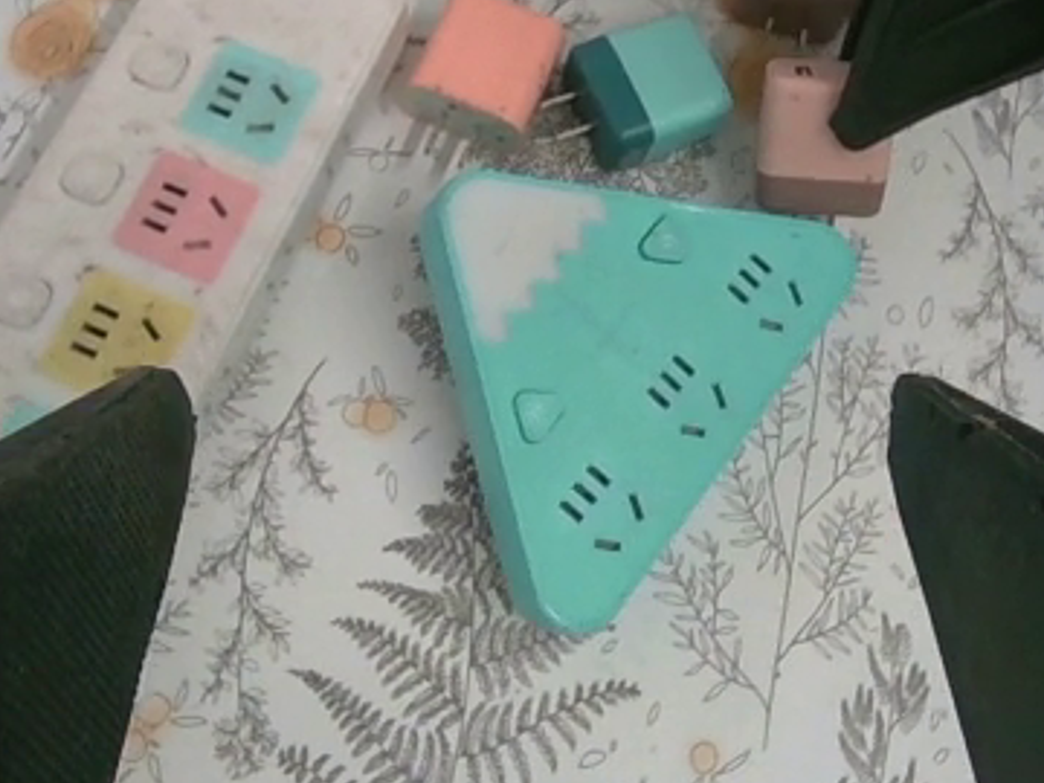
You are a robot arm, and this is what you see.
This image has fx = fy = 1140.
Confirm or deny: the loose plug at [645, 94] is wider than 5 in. no
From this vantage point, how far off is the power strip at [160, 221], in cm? 33.9 cm
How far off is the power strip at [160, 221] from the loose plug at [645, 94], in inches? 6.2 in
